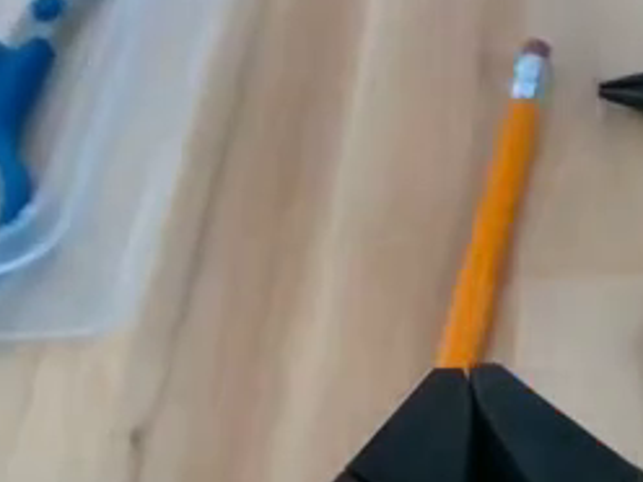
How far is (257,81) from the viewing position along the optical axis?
23.2cm

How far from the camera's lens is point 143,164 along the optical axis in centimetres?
22.8

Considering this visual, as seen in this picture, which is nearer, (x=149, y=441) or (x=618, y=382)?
(x=618, y=382)

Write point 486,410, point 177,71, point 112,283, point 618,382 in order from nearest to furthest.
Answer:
point 486,410 → point 618,382 → point 112,283 → point 177,71

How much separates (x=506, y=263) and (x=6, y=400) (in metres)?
0.116

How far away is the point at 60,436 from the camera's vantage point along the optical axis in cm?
18.5

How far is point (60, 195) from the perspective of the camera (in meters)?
0.230

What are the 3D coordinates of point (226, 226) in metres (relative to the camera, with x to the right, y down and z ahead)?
(-0.022, -0.003, 0.205)

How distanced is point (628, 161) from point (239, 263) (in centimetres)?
9.0

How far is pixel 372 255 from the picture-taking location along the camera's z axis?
186 mm

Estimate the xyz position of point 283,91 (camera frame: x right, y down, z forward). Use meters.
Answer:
(-0.009, -0.040, 0.227)

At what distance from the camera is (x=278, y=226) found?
20.0 centimetres

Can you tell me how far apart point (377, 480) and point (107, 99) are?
0.197m

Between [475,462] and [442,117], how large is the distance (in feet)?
0.430

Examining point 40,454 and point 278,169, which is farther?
point 278,169

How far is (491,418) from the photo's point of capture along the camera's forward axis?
8.7 centimetres

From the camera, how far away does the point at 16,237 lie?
21.3cm

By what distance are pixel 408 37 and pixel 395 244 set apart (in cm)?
6.7

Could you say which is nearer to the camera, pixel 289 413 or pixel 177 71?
pixel 289 413

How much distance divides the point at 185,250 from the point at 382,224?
4.9 cm

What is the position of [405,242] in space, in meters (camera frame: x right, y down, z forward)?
(0.019, 0.000, 0.185)

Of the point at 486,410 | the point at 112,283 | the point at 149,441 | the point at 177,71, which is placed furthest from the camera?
the point at 177,71

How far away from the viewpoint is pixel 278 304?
187 mm
